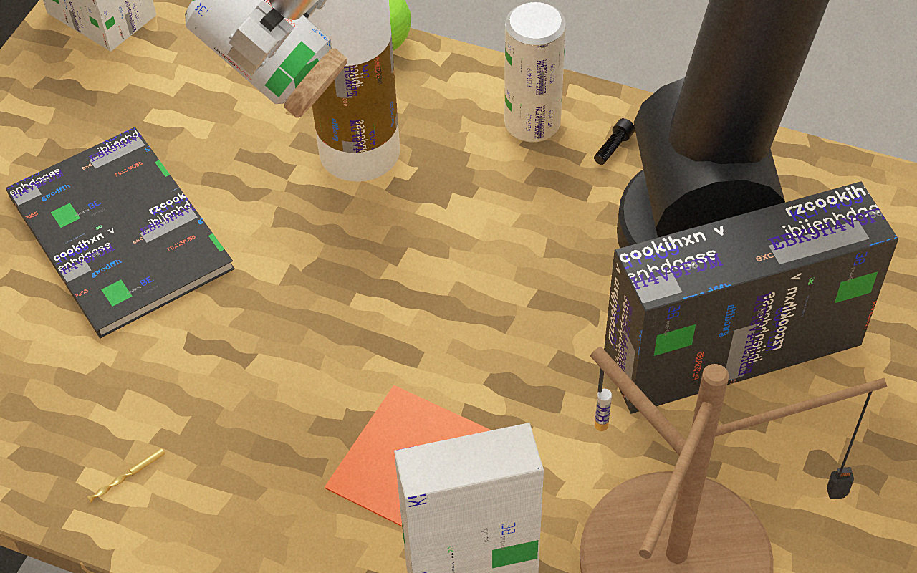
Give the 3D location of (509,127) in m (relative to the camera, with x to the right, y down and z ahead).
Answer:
(0.048, -0.149, 1.404)

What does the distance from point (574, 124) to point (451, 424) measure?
34.9cm

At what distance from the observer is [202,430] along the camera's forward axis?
123.0 centimetres

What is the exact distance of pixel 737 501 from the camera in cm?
116.7

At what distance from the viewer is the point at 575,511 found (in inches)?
46.45

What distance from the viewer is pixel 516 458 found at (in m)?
1.002

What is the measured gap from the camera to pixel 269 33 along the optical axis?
3.381 feet

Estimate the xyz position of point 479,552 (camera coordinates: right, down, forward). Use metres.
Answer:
(0.015, 0.190, 1.073)

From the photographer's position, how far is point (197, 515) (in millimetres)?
1184

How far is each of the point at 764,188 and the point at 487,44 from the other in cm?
153.5

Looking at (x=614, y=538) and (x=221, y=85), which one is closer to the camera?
(x=614, y=538)

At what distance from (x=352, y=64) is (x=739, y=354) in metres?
0.401

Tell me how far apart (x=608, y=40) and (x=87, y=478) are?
1686 millimetres

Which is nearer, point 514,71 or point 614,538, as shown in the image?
point 614,538

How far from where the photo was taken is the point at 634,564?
1.137 metres

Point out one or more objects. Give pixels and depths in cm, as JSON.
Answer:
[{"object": "can", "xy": [534, 71], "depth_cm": 132.8}, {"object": "book", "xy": [119, 231], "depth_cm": 133.9}]

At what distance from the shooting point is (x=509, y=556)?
109.0 centimetres

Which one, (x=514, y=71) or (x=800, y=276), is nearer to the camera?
(x=800, y=276)
